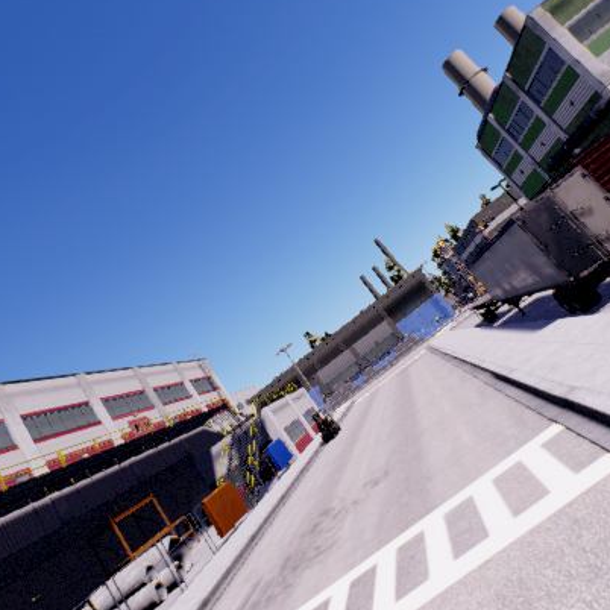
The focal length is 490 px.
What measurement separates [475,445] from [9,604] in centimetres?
2288

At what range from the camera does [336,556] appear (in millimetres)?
11230

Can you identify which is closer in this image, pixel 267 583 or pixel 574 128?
pixel 267 583

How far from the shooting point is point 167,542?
81.3ft

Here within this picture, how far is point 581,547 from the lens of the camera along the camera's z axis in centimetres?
551

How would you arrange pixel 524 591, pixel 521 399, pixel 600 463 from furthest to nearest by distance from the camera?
pixel 521 399, pixel 600 463, pixel 524 591

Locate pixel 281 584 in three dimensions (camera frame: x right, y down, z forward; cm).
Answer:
(-58, 666, 1219)

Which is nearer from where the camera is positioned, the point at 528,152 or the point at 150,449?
the point at 150,449

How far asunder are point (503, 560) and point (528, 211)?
12.4 m

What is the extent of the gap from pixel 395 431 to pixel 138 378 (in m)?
30.5

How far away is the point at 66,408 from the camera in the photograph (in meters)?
33.8

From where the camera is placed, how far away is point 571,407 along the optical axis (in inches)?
359

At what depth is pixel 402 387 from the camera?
116 ft

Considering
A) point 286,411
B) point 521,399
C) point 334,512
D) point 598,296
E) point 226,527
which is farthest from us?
point 286,411

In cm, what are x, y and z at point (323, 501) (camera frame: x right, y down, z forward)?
(65, 690, 1783)

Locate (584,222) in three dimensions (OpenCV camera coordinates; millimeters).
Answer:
(9062, -2734, 15704)

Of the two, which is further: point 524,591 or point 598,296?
point 598,296

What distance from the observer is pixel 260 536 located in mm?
20065

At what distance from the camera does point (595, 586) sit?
485 cm

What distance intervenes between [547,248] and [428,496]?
9.61 meters

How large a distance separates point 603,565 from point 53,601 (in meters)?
27.3

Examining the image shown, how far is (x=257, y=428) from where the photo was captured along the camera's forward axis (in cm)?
4241

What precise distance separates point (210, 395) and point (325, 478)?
3570 cm
